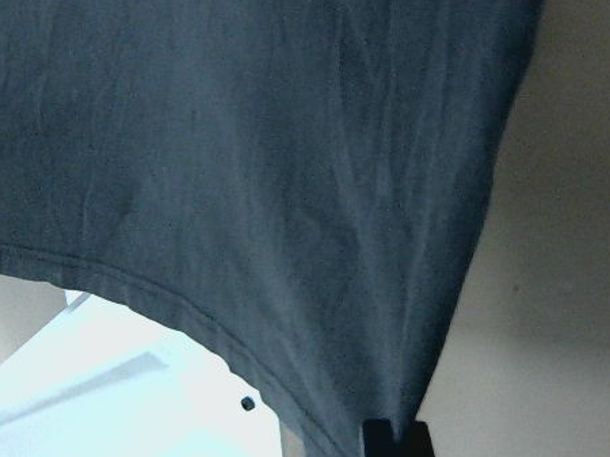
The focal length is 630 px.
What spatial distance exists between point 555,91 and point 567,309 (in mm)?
91

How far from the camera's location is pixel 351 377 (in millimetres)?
348

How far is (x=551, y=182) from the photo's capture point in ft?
0.813

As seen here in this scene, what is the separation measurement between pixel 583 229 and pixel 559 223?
0.033ft

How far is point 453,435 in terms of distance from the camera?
31.1 centimetres

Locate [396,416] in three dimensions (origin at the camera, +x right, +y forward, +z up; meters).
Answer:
(0.033, 0.222, -0.067)

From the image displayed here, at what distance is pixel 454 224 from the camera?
23.7 centimetres

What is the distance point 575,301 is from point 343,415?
0.150 metres

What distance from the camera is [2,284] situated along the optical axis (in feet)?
1.536

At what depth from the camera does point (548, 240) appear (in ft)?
0.840

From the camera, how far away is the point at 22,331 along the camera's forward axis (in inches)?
18.88

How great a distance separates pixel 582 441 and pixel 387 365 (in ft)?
0.316

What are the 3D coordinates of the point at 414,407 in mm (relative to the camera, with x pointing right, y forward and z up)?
(42, 239, -69)

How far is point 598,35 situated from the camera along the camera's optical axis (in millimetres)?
223

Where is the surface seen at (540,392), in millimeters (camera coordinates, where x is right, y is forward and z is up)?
(105, 275, -74)

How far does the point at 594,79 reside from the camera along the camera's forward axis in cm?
22.8

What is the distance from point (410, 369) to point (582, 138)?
0.364 feet
